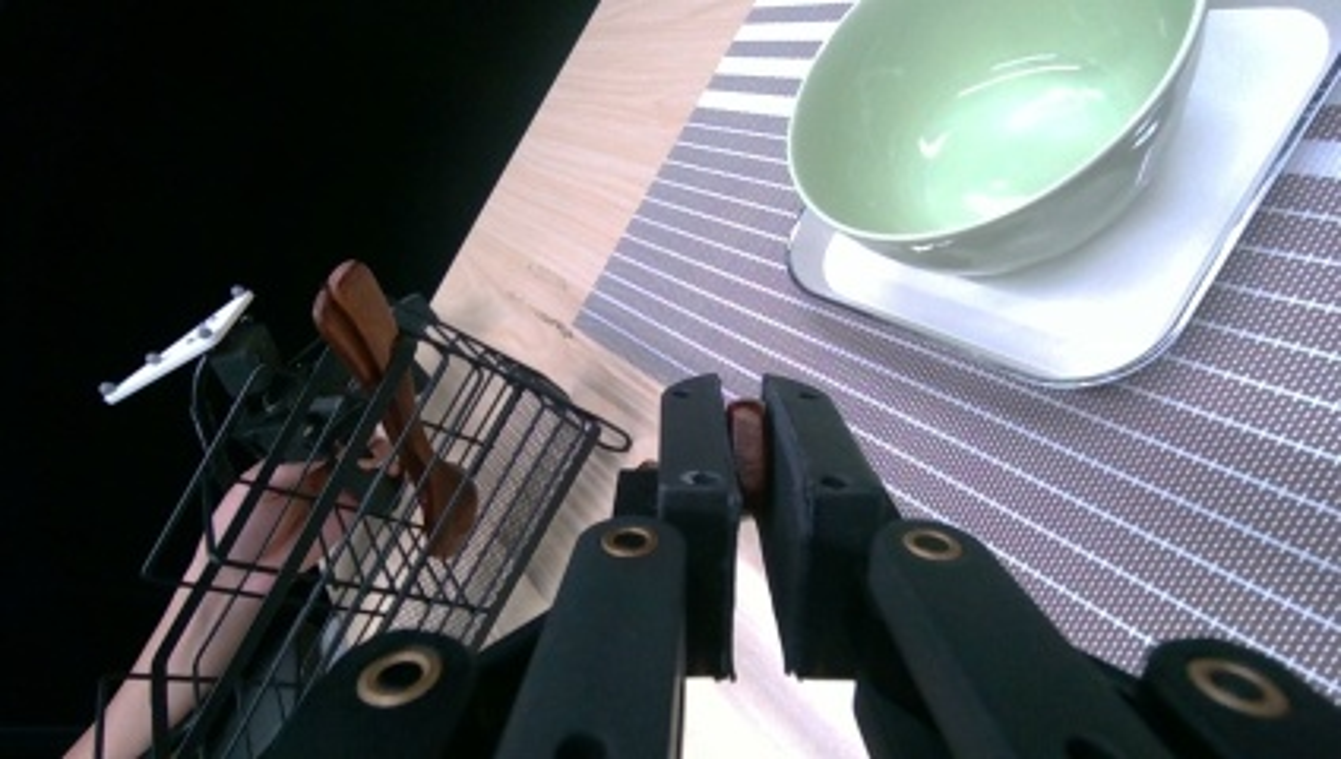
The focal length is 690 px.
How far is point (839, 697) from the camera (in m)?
0.235
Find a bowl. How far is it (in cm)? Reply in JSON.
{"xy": [988, 109], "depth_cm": 25.9}
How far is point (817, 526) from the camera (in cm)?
7.4
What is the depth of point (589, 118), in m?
0.503
